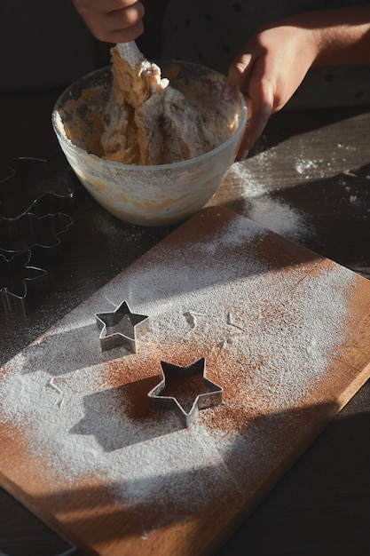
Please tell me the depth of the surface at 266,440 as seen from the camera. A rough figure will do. roughly 948 mm
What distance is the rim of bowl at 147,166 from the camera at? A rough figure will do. roughly 1069 mm
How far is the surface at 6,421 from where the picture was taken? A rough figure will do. roughly 963 mm
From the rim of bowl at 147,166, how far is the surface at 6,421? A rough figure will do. roughly 310 mm
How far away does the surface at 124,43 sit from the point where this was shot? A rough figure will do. roughly 1103 mm
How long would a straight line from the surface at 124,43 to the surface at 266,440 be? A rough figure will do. roughly 468 mm
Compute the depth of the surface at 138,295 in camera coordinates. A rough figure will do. roughly 1074 mm
